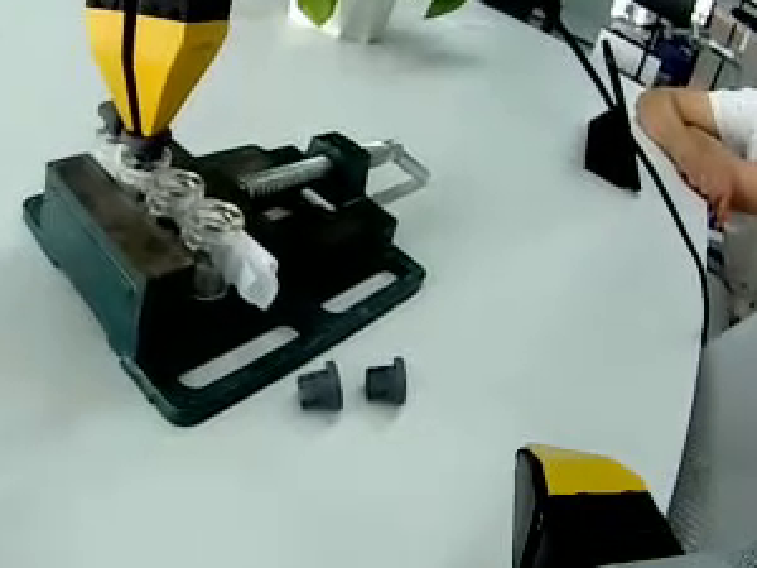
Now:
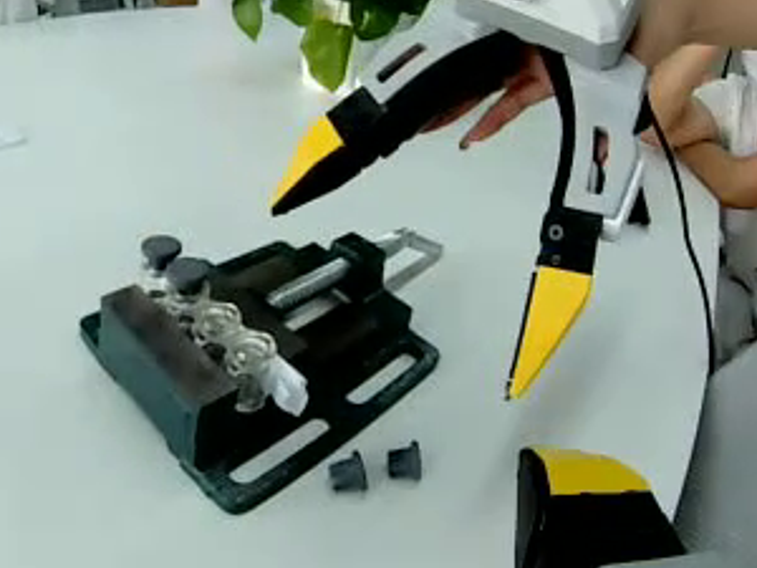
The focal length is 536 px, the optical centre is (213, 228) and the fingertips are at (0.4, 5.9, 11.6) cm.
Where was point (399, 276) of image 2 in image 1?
[384, 194]
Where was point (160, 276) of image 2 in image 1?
[115, 143]
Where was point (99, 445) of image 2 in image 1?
[31, 336]
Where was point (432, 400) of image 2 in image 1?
[417, 321]
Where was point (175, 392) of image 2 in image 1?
[120, 266]
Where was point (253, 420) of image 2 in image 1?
[211, 312]
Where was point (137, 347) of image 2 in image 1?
[83, 219]
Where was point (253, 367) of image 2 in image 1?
[215, 240]
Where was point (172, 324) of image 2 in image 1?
[125, 196]
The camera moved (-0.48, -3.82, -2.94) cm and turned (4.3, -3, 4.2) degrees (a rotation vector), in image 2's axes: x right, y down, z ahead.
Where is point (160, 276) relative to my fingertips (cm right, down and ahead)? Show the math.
Same point in image 1: (115, 143)
Lens distortion: small
With the camera's turn undone = (115, 143) rotated by (-4.3, 3, -4.2) degrees = (140, 191)
Disparity in y = 191 - 276 = -85 px
Pixels from centre = 191 - 228 = -37 px
Depth = (focal length · move down - pixels from centre · move ahead) / disparity = (536 · (-3.82) - (-37) · (-2.94)) / (-85) = (-2047.52 - 108.78) / (-85) = -2156.3 / (-85) = 25.4 cm
Right of the camera = (x - centre x) · depth / focal length = (160 - 213) · 25.4 / 536 = -2.5 cm
Down from the camera = (y - centre y) · depth / focal length = (276 - 228) · 25.4 / 536 = 2.3 cm
Offset = (right, down, depth) - fingertips = (-2.5, 2.3, 25.4) - (0.4, 5.9, 11.6) = (-2.9, -3.6, 13.8) cm
Between the fingers? no
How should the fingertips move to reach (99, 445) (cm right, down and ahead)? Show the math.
Same point in image 1: (31, 336)
Lens distortion: too large to triangulate
Depth ≈ 22.5 cm
Right of the camera ≈ -5.2 cm
Down from the camera ≈ 9.9 cm
Offset = (right, down, depth) - fingertips = (-5.2, 9.9, 22.5) - (0.4, 5.9, 11.6) = (-5.6, 4.0, 10.9) cm
Between the fingers? no
